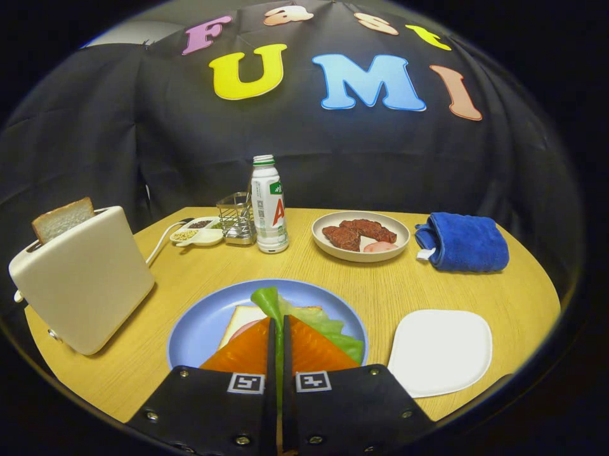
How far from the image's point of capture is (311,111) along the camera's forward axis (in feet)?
1.975

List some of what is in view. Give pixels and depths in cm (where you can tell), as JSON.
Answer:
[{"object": "white tray", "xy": [439, 351]}, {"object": "counter", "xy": [170, 272], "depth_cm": 35.1}, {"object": "toaster", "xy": [84, 278]}, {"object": "leafy greens", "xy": [325, 325]}, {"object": "blue plate", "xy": [195, 329], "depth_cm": 20.5}, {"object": "bread slice", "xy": [62, 218]}]

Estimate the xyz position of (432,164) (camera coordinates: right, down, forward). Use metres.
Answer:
(0.459, -0.256, 0.603)

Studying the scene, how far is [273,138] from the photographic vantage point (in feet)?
2.160

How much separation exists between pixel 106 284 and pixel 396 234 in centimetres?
53.4

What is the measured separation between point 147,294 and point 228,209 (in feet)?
0.926

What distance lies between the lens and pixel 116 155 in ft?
2.002

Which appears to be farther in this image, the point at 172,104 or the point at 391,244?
the point at 172,104

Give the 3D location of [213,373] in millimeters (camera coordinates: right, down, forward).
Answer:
(-34, 68, 57)

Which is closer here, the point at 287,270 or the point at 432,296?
the point at 432,296

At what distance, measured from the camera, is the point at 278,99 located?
595 mm

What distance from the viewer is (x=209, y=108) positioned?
62.4 cm

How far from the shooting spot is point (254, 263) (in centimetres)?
38.4

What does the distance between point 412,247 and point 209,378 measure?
1.380 ft

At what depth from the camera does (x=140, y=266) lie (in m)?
0.258

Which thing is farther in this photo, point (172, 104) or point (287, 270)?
point (172, 104)

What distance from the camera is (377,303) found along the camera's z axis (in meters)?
0.261

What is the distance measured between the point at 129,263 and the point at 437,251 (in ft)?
1.726
